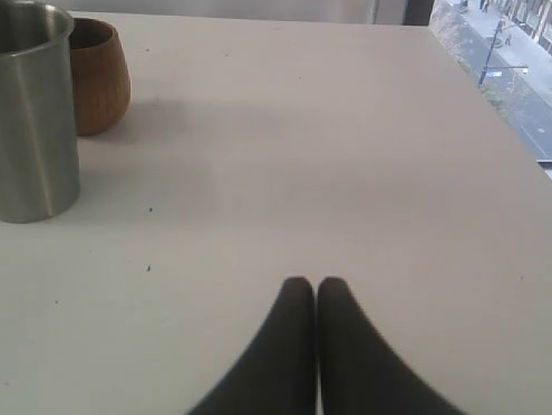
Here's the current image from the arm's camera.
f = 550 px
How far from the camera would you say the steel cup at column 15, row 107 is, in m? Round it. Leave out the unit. 0.34
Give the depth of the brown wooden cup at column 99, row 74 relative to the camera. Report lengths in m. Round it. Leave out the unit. 0.46
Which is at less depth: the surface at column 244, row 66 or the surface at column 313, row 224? surface at column 313, row 224
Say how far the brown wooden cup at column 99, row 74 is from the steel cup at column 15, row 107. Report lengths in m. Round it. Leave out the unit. 0.13
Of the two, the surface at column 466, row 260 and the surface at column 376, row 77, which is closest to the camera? surface at column 466, row 260
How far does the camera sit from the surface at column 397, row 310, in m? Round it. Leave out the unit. 0.36
